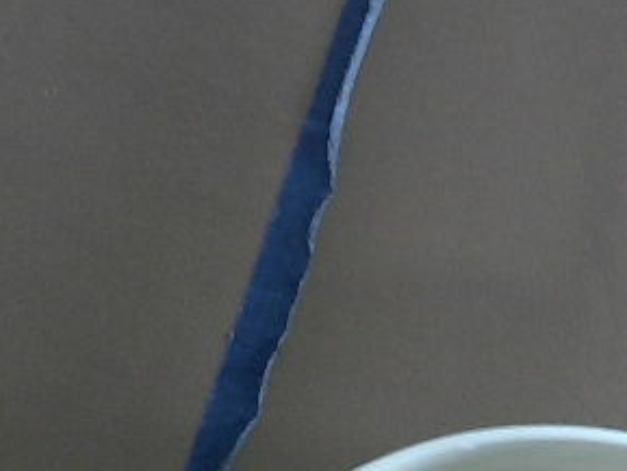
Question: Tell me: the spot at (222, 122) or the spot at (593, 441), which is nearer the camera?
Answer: The spot at (593, 441)

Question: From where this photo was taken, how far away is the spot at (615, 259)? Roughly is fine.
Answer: 0.19 m

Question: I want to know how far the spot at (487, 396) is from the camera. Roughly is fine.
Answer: 0.19 m

